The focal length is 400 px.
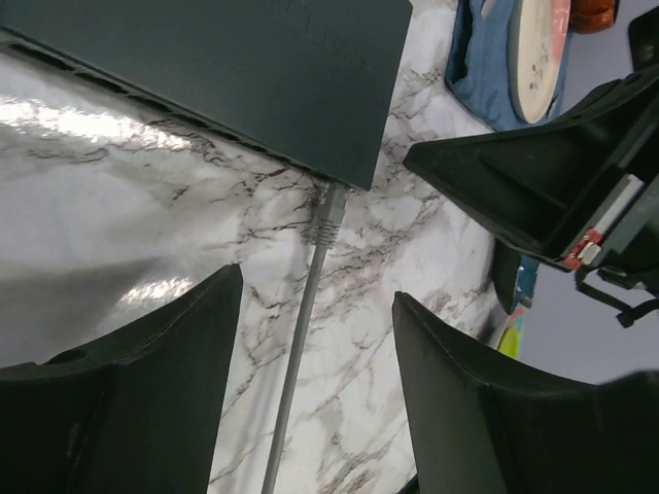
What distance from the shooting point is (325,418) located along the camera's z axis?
0.271 m

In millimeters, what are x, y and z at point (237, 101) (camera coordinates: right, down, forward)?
(-32, -50, 134)

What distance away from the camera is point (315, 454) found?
0.271 meters

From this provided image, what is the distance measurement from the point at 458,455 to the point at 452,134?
1.025ft

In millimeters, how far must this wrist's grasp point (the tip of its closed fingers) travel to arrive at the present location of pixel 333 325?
109

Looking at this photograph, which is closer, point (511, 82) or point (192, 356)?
point (192, 356)

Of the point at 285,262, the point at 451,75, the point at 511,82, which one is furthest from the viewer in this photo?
the point at 511,82

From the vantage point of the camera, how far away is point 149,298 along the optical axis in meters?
0.151

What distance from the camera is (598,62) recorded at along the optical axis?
2.034 ft

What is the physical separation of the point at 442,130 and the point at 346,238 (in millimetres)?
144

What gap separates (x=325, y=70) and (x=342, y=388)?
0.675ft

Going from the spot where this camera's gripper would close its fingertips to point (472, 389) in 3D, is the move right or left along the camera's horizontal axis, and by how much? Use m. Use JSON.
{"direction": "right", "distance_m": 0.029}

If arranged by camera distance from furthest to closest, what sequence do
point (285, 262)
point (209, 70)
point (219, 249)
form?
1. point (285, 262)
2. point (219, 249)
3. point (209, 70)

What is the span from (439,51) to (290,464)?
301 mm

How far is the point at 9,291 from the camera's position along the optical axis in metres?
0.115

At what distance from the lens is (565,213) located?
18.7 centimetres

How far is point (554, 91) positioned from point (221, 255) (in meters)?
0.583

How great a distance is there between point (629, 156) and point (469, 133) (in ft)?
0.674

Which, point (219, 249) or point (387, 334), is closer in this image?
point (219, 249)

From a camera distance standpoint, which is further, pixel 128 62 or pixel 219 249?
pixel 219 249

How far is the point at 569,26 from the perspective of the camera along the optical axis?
572mm

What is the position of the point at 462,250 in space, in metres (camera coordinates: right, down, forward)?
(0.138, -0.001, 0.425)

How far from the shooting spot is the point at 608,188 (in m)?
0.178

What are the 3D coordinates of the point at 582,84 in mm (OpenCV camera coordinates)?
(396, -265, 632)

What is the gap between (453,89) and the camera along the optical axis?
31.2 centimetres

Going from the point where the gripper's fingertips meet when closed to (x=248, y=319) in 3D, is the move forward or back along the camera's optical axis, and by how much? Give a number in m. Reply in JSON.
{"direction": "forward", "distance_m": 0.046}

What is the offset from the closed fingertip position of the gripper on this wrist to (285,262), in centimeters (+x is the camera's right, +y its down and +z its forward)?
(-1.7, -1.3, 5.9)
